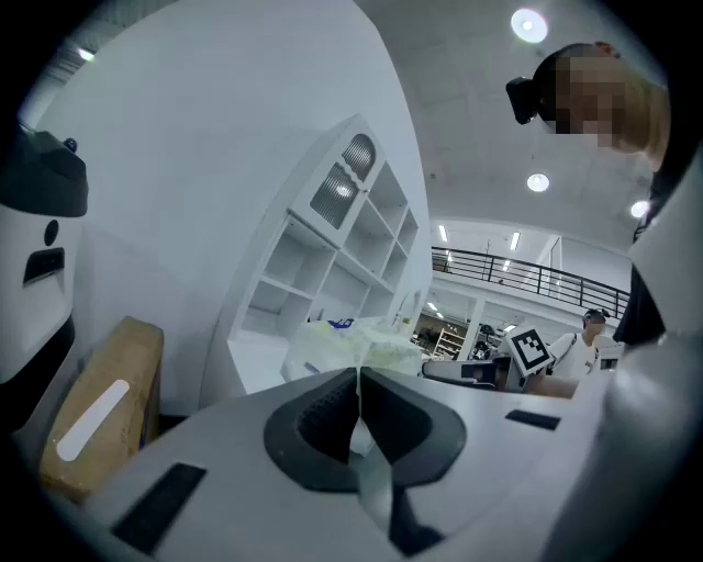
depth reading for the point at (484,227):
4.38 m
Euclidean distance the point at (498,198) to the point at (383,248):
5.44 m
the pack near (352,340) or the point at (297,169) farther away:
The point at (297,169)
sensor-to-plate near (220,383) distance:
Not in frame
